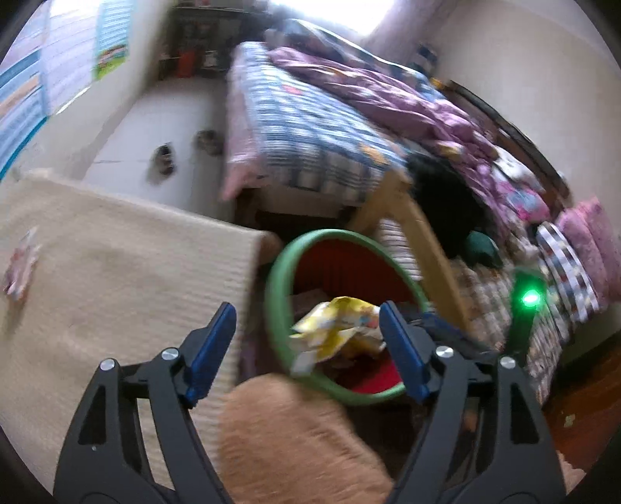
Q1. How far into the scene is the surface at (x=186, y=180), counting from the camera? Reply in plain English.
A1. In this image, the depth of the surface at (x=186, y=180) is roughly 92.2cm.

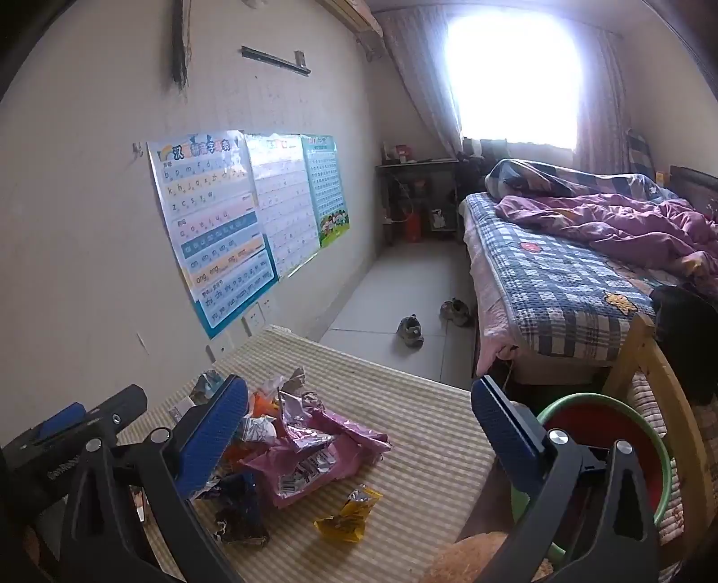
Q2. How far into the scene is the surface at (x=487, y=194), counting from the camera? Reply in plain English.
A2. In this image, the depth of the surface at (x=487, y=194) is roughly 167.9cm.

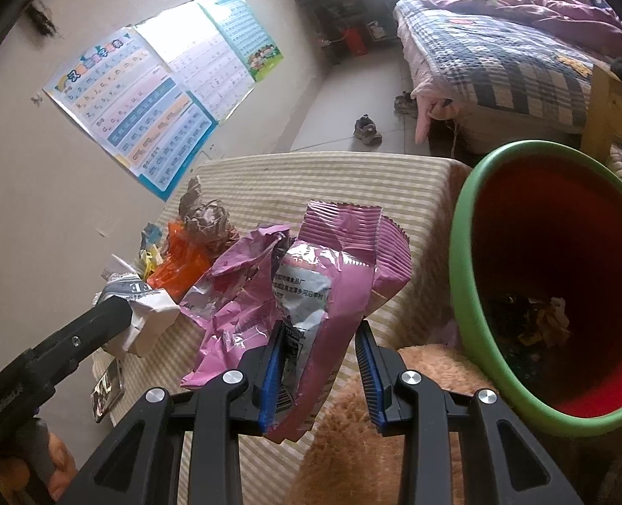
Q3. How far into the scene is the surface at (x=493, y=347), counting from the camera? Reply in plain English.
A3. In this image, the depth of the surface at (x=493, y=347) is roughly 11.4cm.

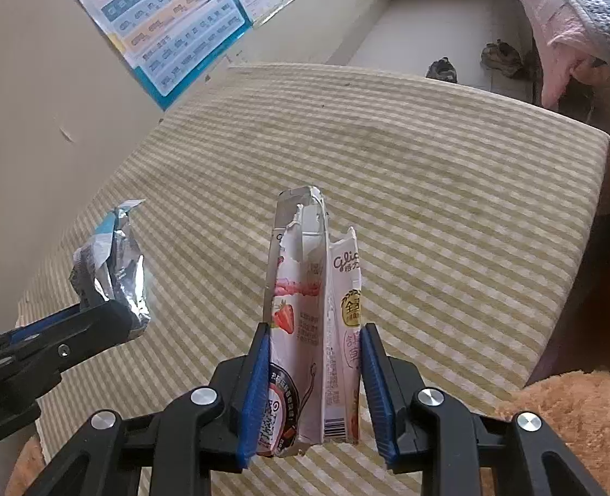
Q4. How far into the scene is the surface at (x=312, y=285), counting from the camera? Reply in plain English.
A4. In this image, the depth of the surface at (x=312, y=285) is roughly 11.9cm.

